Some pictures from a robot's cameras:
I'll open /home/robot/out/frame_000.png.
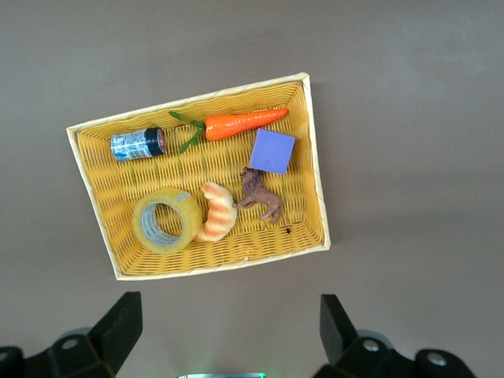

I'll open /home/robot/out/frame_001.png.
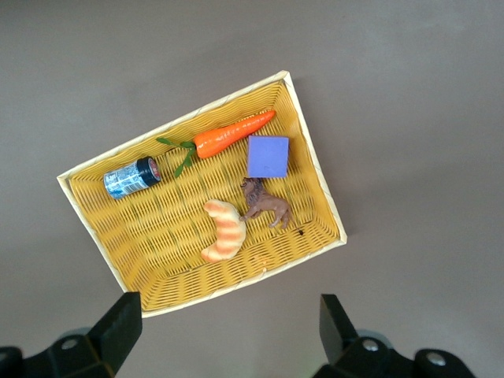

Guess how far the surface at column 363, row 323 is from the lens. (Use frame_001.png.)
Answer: about 0.602 meters
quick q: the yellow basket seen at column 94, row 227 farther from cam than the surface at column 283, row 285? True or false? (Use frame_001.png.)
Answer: false
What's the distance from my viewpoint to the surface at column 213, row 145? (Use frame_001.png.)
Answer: about 0.490 meters
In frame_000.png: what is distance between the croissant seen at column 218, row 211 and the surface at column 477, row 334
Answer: about 0.581 meters
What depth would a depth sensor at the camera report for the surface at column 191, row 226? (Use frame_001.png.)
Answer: about 0.554 meters
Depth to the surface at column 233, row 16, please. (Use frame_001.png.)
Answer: about 0.485 meters
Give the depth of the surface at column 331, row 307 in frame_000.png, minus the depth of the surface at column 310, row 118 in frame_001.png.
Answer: -0.388 meters
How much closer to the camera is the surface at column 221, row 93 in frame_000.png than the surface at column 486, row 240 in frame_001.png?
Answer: 0.105 meters
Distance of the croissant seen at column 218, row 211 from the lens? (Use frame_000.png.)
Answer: about 0.539 meters
